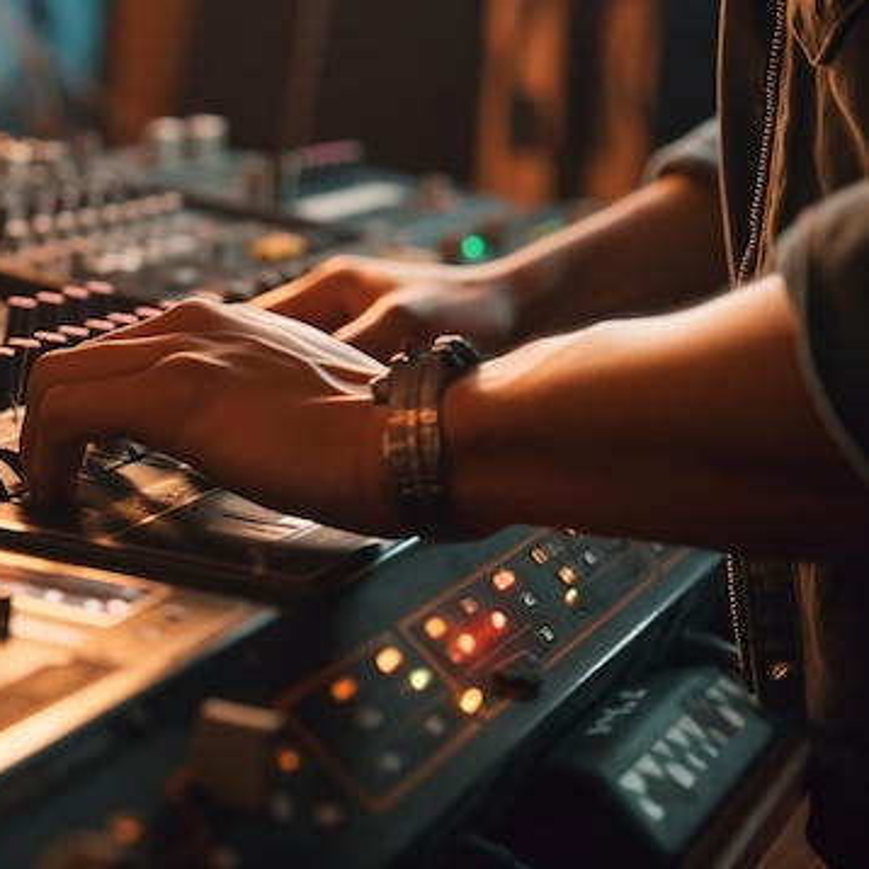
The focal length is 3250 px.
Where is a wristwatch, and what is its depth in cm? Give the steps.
Position in the image: (423, 430)
Edge pixels: (421, 532), (426, 348)
Size in pixels = √((426 - 421)² + (532 - 348)²) = 184 px
Real size ≈ 6.0 cm
Depth = focal length × real size / size in pixels = 3250 × 6.0 / 184 = 106.0 cm
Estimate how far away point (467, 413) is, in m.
1.040
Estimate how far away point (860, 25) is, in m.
1.059
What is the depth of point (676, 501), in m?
0.989
